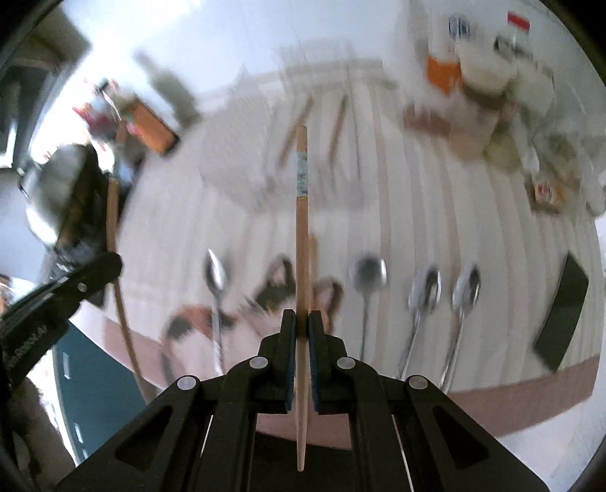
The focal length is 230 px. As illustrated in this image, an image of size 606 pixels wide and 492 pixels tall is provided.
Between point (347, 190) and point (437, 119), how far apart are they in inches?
7.57

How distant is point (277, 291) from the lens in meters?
0.287

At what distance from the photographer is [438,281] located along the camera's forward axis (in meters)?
0.227

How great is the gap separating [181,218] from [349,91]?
37.8 cm

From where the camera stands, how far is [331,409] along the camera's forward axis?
0.217ft

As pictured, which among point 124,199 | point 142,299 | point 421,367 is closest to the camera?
point 421,367

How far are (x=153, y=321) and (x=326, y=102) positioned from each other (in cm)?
48.6

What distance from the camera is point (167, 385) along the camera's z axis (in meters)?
0.300

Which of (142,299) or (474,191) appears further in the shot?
(142,299)

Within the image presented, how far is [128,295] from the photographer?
372mm

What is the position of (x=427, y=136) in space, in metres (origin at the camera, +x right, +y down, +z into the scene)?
(0.188, -0.181, 0.277)

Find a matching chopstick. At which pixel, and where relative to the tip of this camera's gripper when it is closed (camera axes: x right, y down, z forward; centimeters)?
(301, 227), offset (-0.1, -5.2, -0.5)

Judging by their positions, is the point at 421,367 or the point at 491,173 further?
the point at 491,173

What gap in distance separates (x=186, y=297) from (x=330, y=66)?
0.466 meters

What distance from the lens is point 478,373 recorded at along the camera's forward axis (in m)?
0.191

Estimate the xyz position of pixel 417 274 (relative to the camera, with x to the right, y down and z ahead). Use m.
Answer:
(0.132, 0.020, 0.244)

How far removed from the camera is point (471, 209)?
0.239 m

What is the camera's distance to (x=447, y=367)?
0.206 m
